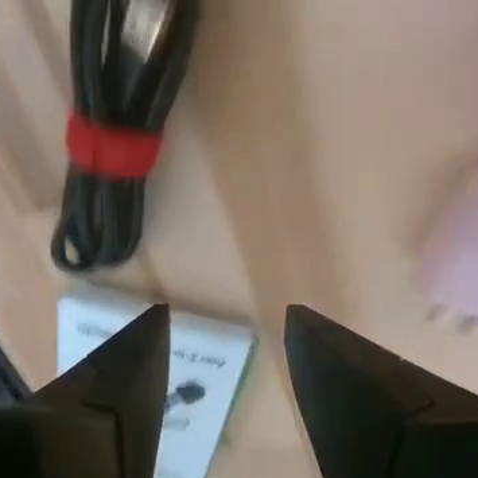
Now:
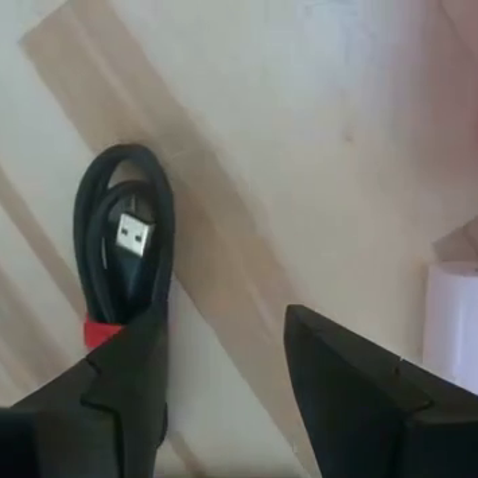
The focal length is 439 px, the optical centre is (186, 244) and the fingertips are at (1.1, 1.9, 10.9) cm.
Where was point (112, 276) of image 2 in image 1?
[109, 73]
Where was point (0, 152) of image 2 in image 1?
out of view
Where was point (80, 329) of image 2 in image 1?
[63, 122]
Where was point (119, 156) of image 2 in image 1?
out of view
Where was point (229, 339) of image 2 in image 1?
[223, 177]
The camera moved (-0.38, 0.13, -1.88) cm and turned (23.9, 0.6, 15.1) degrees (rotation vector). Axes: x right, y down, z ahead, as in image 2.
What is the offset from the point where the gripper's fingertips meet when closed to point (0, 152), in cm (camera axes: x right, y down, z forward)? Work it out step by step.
Match in image 1: out of view, so can't triangulate
Depth by eye: about 17.6 cm
Right of the camera = (x - centre x) * depth / focal length = (0 - 186) * 17.6 / 439 = -7.5 cm
Down from the camera = (y - centre y) * depth / focal length = (152 - 244) * 17.6 / 439 = -3.7 cm
From the fingertips = (right, down, depth) - fingertips = (-7.5, -3.7, 17.6) - (1.1, 1.9, 10.9) = (-8.6, -5.6, 6.7) cm
Between the fingers? no
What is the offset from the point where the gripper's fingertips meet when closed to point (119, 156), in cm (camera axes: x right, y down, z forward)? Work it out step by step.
Match in image 1: out of view, so can't triangulate
Depth by eye: about 16.1 cm
Right of the camera = (x - centre x) * depth / focal length = (119 - 186) * 16.1 / 439 = -2.5 cm
Down from the camera = (y - centre y) * depth / focal length = (156 - 244) * 16.1 / 439 = -3.2 cm
From the fingertips = (right, down, depth) - fingertips = (-2.5, -3.2, 16.1) - (1.1, 1.9, 10.9) = (-3.6, -5.1, 5.2) cm
Between the fingers? no
